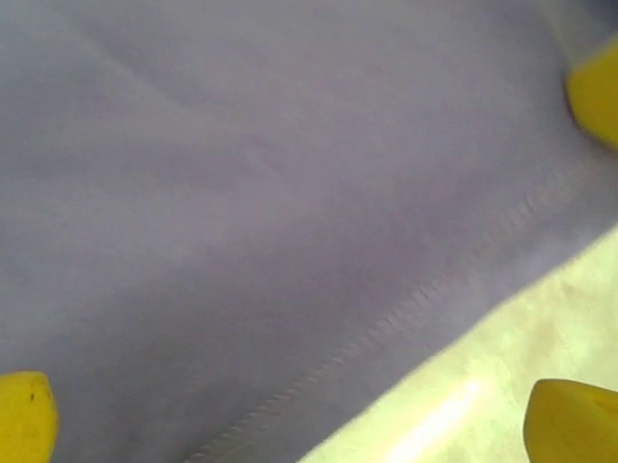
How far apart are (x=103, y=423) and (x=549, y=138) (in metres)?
0.20

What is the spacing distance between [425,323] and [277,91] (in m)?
0.10

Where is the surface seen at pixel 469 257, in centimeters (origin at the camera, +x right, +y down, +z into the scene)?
(6.0, 1.0, 20.9)

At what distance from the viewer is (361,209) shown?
0.20 m

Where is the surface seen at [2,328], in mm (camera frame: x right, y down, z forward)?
(-90, 29, 157)

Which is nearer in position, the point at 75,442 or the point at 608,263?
the point at 75,442

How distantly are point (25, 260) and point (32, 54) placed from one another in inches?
2.88

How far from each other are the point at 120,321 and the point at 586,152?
0.20 meters

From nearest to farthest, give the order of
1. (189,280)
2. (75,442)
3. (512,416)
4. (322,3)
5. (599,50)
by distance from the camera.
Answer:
(75,442) < (189,280) < (512,416) < (322,3) < (599,50)

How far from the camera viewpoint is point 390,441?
185mm

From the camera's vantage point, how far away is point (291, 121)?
204 millimetres

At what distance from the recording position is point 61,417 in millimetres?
156

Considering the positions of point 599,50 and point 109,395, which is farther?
point 599,50

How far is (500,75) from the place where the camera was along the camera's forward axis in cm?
23.8

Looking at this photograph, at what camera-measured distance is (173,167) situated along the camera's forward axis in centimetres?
18.5

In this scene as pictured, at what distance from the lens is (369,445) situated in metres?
0.18

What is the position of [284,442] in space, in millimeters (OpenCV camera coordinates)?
(-8, 66, 174)

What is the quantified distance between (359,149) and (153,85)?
0.08m

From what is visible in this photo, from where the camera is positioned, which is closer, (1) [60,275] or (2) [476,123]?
(1) [60,275]

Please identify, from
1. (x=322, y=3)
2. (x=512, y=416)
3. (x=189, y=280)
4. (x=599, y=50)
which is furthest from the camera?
(x=599, y=50)

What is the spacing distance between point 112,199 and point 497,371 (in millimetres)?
149

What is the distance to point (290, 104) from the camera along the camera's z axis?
0.675ft

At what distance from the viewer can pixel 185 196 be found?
0.603ft
